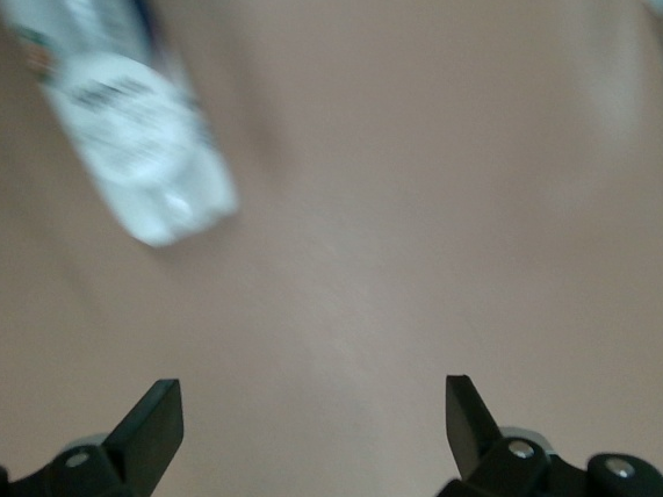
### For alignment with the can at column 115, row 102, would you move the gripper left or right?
left

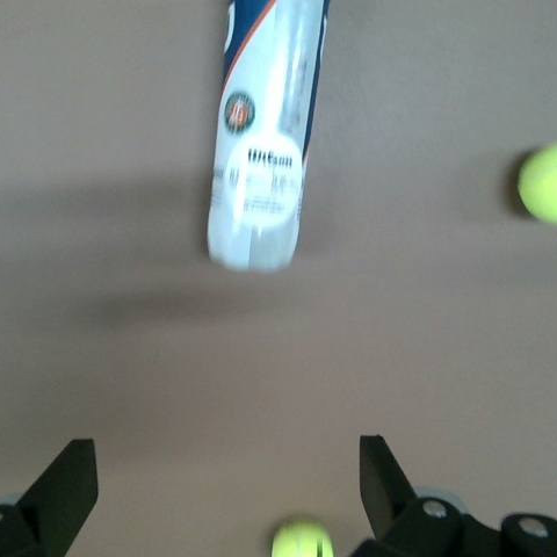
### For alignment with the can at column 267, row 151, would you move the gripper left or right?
right

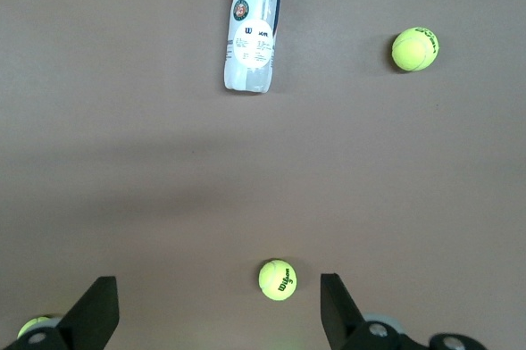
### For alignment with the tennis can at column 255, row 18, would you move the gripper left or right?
right

